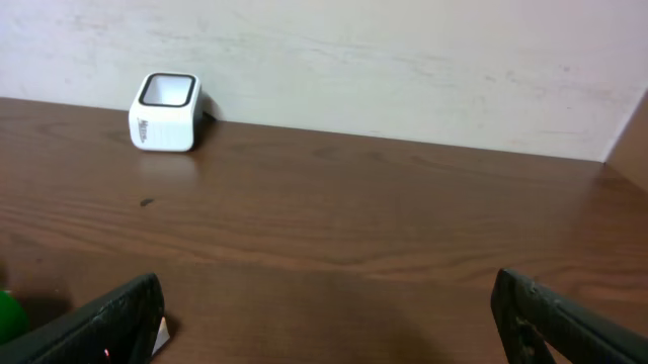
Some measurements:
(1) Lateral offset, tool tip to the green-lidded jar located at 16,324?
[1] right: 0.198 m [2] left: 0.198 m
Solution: [2] left: 0.198 m
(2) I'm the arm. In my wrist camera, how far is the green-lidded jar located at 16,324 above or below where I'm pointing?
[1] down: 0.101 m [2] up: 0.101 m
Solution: [1] down: 0.101 m
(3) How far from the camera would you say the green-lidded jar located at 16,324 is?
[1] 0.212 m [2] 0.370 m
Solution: [1] 0.212 m
